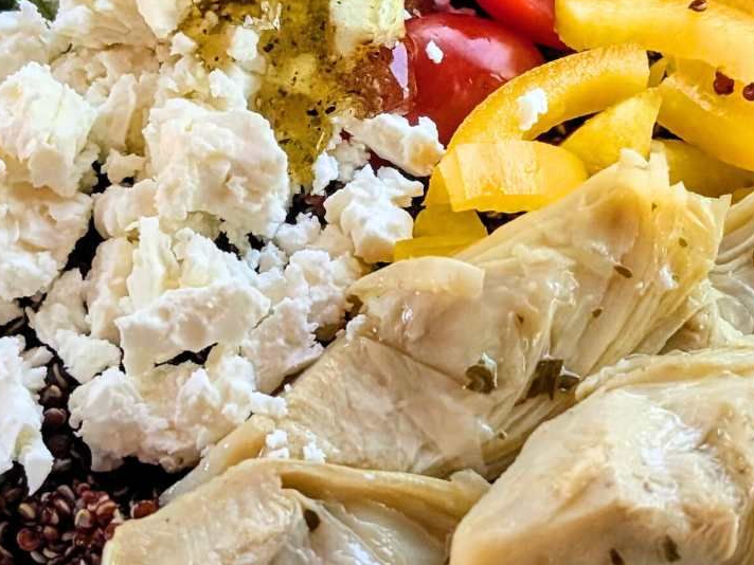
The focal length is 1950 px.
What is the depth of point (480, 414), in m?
0.19
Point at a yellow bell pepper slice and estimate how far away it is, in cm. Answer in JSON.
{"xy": [690, 36], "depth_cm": 22.1}
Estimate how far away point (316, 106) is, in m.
0.23
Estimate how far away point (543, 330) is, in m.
0.20
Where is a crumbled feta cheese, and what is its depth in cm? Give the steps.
Pixel: (163, 412)
Endpoints: (76, 431), (254, 388)
Size in pixels = √((254 − 76)² + (431 − 388)²) = 183 px
Real size ≈ 1.9 cm
Distance = focal length × real size ÷ size in pixels = 1950 × 1.9 ÷ 183 = 20.2 cm
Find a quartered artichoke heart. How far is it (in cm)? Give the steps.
Pixel: (499, 332)
Endpoints: (175, 493), (720, 203)
Size in pixels = √((720 − 175)² + (493 − 203)²) = 617 px
Real size ≈ 6.2 cm
Distance = focal length × real size ÷ size in pixels = 1950 × 6.2 ÷ 617 = 19.6 cm
